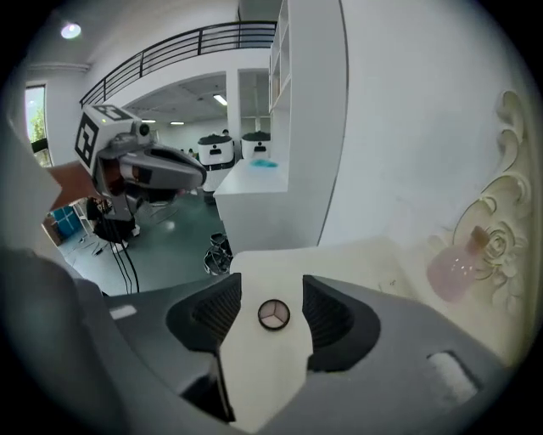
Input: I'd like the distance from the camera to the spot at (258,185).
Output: 70.0 centimetres from the camera.
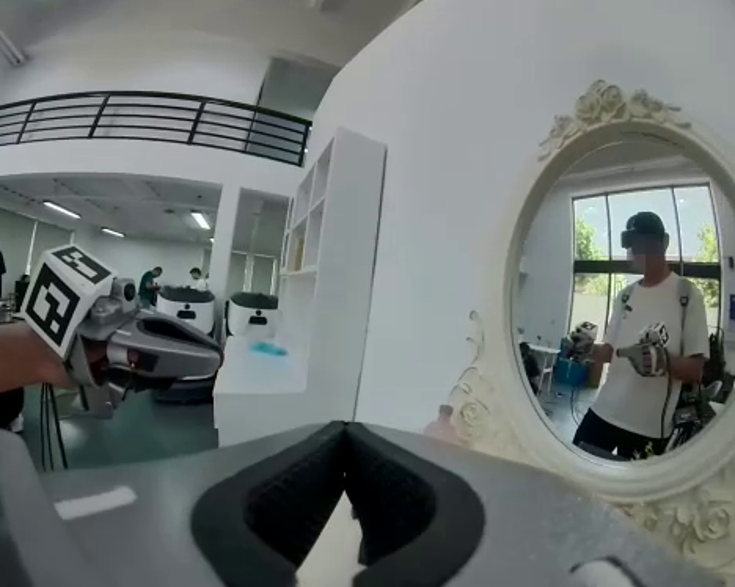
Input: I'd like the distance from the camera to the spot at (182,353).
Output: 16.7 centimetres from the camera.
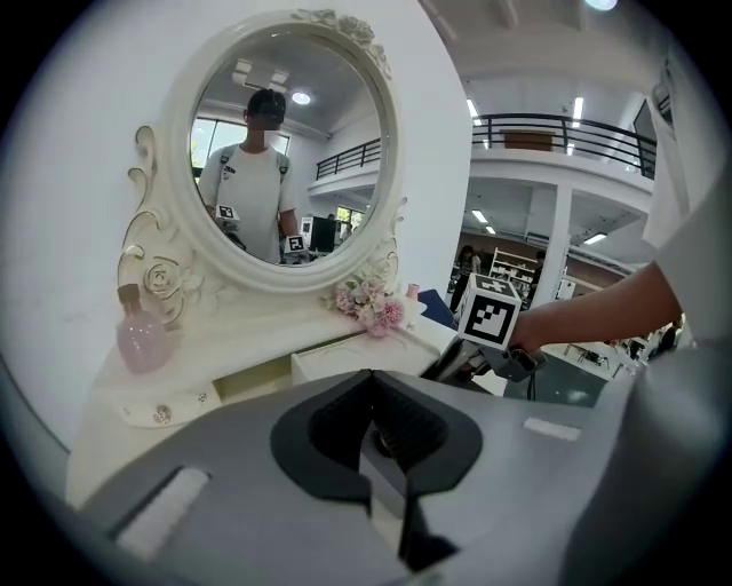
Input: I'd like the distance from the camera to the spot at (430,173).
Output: 57.2 centimetres from the camera.
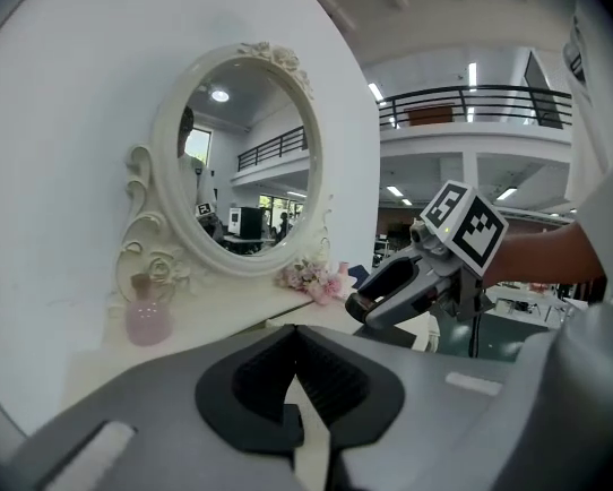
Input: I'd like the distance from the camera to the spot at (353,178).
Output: 82.6 centimetres from the camera.
